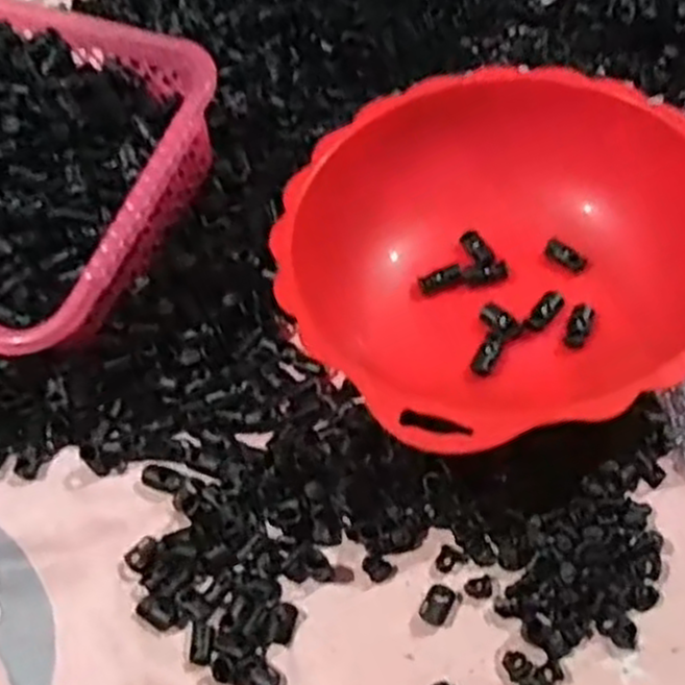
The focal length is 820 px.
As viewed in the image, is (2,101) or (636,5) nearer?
(2,101)

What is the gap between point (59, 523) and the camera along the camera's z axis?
0.464 metres

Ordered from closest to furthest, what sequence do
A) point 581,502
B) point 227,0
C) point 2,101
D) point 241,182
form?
point 581,502 → point 2,101 → point 241,182 → point 227,0

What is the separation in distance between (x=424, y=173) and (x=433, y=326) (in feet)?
0.311

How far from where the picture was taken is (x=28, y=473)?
0.481 metres

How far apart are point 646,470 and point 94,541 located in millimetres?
303

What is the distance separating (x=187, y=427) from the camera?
0.476 m

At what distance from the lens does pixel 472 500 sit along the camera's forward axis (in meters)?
0.416

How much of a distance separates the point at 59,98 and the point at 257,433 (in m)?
0.228

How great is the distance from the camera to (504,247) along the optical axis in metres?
0.513

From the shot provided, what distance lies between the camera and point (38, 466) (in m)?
0.483

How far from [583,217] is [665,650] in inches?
10.11

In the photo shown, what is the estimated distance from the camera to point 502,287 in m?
0.498

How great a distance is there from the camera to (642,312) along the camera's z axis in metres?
0.457

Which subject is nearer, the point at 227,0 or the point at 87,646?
the point at 87,646

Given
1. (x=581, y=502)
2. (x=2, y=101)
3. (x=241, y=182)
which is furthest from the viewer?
(x=241, y=182)

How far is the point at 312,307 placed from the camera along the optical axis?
17.00 inches

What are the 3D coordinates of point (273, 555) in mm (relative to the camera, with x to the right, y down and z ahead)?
(-35, 114, 426)

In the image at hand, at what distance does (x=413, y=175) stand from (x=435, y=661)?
0.286 meters

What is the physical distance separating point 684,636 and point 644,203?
24.6 centimetres

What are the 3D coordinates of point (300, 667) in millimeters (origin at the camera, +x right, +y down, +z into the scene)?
(-20, 164, 397)

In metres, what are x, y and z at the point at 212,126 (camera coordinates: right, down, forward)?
(-0.084, -0.140, 0.578)

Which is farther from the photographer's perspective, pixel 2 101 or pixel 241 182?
pixel 241 182
